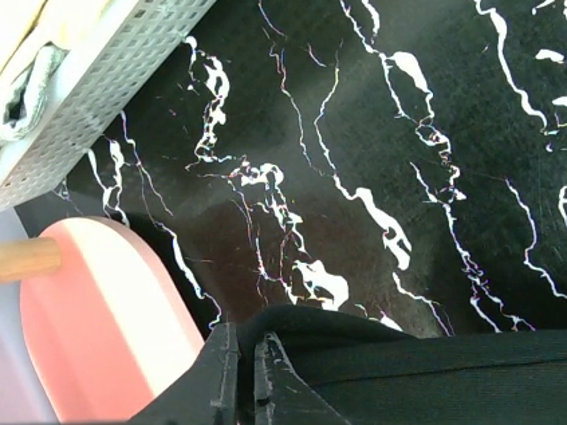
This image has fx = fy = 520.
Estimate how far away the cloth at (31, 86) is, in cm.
25.2
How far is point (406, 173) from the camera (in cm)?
28.1
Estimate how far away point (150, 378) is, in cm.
37.9
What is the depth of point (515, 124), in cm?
24.9
